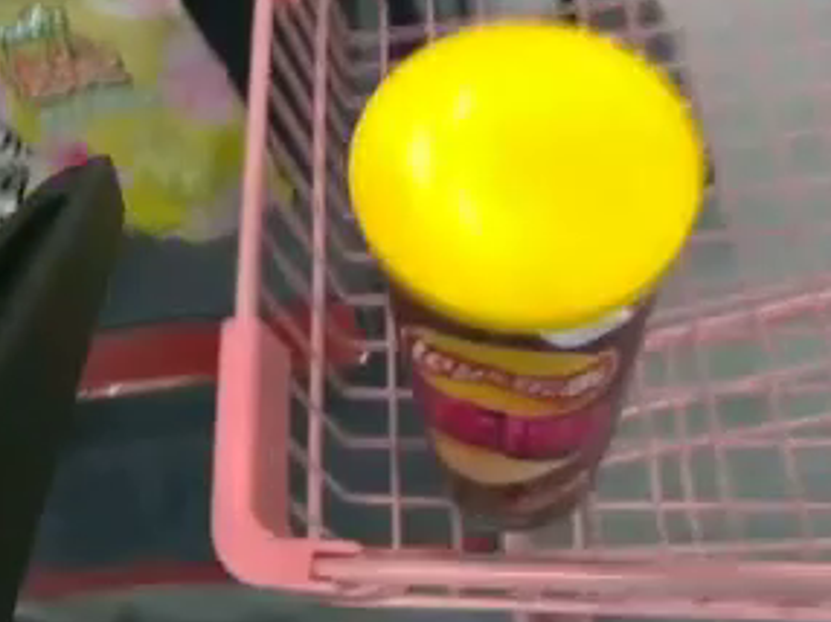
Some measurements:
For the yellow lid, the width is 6.5cm.
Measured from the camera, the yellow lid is 17.4cm away.
